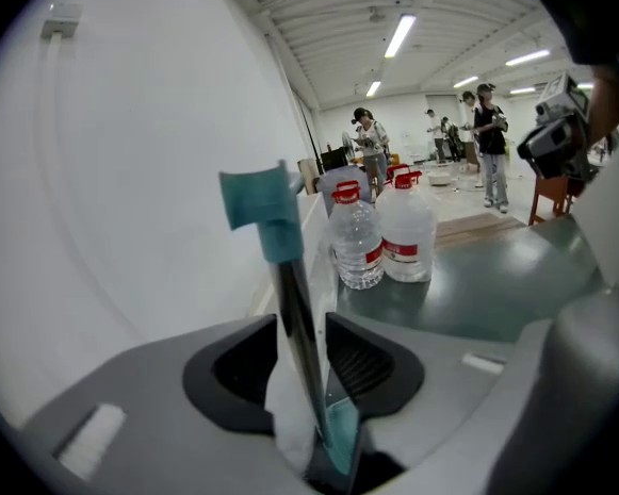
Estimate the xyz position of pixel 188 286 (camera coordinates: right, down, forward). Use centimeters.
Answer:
(-26.7, 9.1, 30.0)

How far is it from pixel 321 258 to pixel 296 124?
1629 millimetres

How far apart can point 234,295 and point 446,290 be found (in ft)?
2.95

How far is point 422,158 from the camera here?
4303mm

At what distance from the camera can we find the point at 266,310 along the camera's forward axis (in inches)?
8.96

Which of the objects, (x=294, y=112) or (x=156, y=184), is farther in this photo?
(x=294, y=112)

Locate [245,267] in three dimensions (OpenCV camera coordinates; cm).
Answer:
(-20.7, 6.8, 49.8)

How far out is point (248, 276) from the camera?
50.5 centimetres

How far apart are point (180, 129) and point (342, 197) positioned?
606 mm

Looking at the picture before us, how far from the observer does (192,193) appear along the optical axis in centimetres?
33.0

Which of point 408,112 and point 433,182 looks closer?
point 433,182

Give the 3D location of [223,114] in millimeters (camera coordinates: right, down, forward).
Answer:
(-312, -485, 430)

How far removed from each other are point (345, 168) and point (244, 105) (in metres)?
1.41

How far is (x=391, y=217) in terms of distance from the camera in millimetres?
625

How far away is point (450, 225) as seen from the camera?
1319mm

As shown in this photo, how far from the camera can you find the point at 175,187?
0.28 meters

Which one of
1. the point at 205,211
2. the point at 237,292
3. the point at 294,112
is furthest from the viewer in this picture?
the point at 294,112

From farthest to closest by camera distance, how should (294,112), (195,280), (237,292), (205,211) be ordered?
(294,112)
(237,292)
(205,211)
(195,280)

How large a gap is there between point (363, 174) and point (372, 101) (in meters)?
5.04

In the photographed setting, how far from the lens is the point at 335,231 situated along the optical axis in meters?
0.70

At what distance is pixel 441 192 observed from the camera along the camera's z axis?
2.22 m

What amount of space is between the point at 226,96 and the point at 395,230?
0.90 meters

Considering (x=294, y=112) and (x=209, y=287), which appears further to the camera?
(x=294, y=112)
